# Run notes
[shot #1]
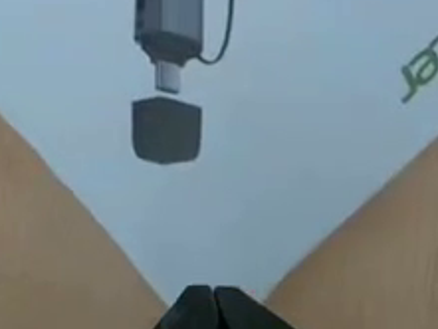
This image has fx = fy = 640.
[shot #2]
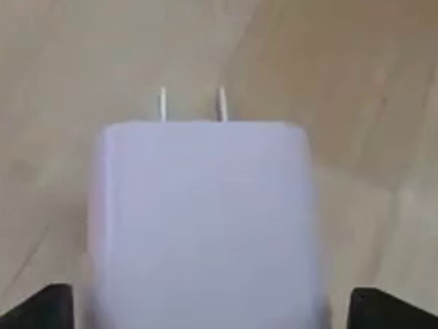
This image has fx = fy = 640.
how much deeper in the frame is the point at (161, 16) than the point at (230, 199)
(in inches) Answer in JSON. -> {"result_in": 2.0}
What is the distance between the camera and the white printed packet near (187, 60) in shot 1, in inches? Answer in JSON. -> {"result_in": 5.1}
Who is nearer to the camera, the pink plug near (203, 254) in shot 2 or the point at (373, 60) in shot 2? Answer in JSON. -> {"result": "pink plug near (203, 254) in shot 2"}
